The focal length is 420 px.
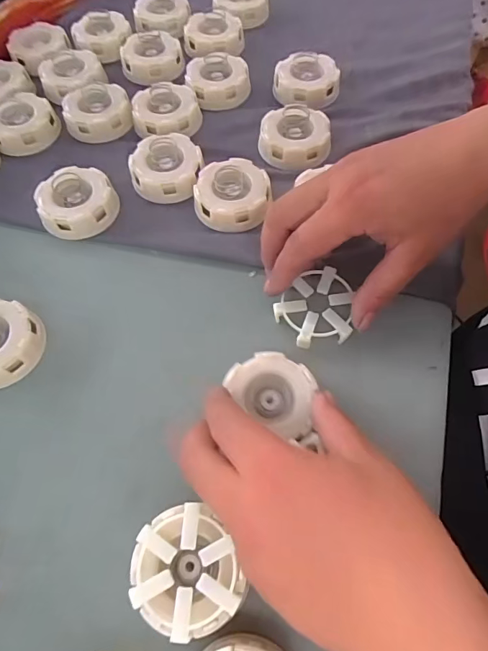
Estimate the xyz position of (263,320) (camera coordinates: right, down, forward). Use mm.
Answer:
(14, -4, 307)

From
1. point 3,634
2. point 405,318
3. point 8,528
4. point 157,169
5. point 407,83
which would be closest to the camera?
point 3,634

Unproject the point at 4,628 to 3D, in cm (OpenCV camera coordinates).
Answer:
(-12.9, 16.3, 22.7)

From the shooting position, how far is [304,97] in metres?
0.40

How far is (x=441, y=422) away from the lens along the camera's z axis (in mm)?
276

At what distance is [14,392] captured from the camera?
286mm

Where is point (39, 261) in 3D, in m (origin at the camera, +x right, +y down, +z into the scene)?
(-0.161, -0.050, 0.331)

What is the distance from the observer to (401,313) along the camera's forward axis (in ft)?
1.00

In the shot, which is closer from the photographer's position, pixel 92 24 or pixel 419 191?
pixel 419 191

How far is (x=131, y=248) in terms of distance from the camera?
335 mm

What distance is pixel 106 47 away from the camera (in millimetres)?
417

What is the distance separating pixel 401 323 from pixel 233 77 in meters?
0.28

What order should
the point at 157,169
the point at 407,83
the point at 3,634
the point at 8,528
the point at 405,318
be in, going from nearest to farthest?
the point at 3,634, the point at 8,528, the point at 405,318, the point at 157,169, the point at 407,83

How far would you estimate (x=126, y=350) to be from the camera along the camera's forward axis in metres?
0.31

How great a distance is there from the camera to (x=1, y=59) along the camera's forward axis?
1.321 feet

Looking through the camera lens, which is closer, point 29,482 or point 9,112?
point 29,482

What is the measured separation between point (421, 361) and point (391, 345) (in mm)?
22

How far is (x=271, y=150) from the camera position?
0.36 metres

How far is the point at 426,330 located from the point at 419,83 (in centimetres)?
27.1

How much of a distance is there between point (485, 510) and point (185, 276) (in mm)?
263

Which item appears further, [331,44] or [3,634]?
[331,44]

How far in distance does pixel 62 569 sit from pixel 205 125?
1.187 ft

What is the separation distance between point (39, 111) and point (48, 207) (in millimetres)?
121
